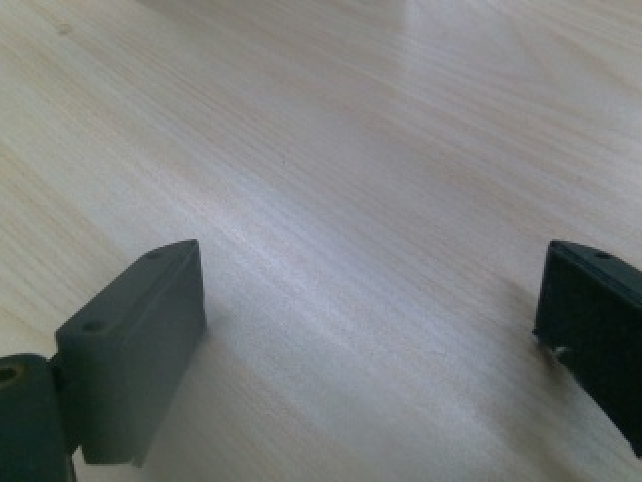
**What's nearer the camera in this picture, the spot at pixel 588,344 or the spot at pixel 307,406?
a) the spot at pixel 307,406 b) the spot at pixel 588,344**
b

**How much is the distance from the spot at pixel 255,201 to the spot at pixel 19,346?
a) 106 millimetres b) 67 millimetres**
b

**Between the spot at pixel 588,344 and the spot at pixel 307,406, how far is it?
a) 38 millimetres b) 132 millimetres c) 87 millimetres d) 57 millimetres**
d

**depth of the spot at pixel 285,25
a) 36 millimetres b) 160 millimetres c) 76 millimetres**
b

**Determine whether the spot at pixel 19,346 is positioned farther from the camera than the spot at pixel 117,414.
a) No b) Yes**
b

**Please tell me the depth of the spot at pixel 13,344 as seen from the camera.
a) 42 millimetres b) 66 millimetres c) 105 millimetres**
c

**Judge whether the spot at pixel 255,201 lies more than 200 millimetres away from the camera.
a) Yes b) No**
b

**how far is it the spot at pixel 13,344 to the spot at pixel 117,414
a) 34 millimetres b) 62 millimetres c) 199 millimetres d) 111 millimetres**
b

